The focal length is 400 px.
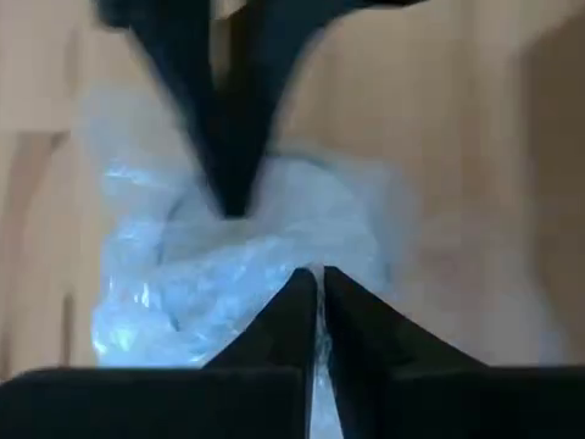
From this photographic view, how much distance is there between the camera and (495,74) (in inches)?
11.92

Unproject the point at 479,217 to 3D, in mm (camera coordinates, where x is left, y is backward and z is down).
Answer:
(-135, -287, -1)

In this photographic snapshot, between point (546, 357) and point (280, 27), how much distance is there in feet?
0.956

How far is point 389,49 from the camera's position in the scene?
0.943 feet

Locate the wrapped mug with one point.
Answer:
(238,257)

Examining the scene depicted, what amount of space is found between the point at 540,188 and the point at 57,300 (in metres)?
0.335

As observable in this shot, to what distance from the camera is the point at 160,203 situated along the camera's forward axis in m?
0.244

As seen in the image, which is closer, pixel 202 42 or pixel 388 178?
pixel 202 42

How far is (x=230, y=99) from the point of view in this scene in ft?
0.425

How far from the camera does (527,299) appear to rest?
28.7 centimetres

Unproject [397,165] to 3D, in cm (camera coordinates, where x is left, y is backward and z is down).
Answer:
(-7.4, -27.9, -3.8)

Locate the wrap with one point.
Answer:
(304, 249)

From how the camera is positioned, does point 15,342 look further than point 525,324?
No

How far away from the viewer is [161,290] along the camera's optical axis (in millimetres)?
234

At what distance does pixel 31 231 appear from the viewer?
22.8cm

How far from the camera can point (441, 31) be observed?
29.8 cm

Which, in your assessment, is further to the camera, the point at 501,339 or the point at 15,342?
the point at 501,339

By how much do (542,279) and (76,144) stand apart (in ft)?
1.082

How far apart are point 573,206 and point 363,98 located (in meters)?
0.167
